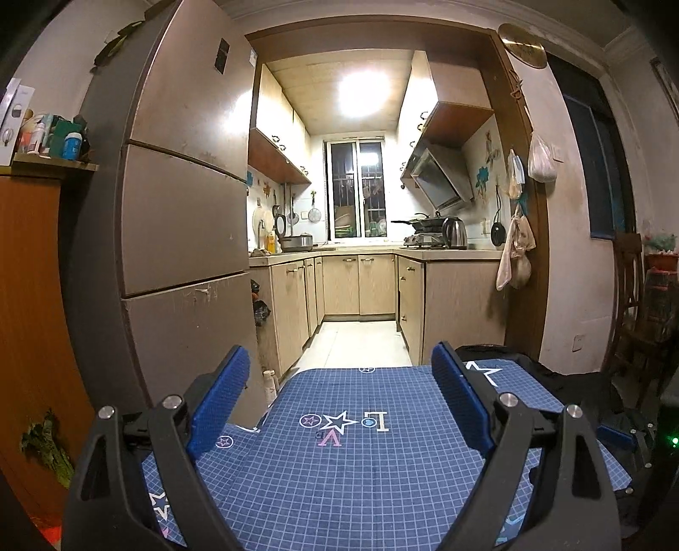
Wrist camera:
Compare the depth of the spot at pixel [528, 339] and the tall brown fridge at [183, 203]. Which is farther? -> The spot at pixel [528, 339]
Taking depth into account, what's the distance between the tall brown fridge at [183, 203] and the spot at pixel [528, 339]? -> ~151.5 cm
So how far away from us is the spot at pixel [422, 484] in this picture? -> ~25.9 cm
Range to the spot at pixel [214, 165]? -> ~70.3 cm
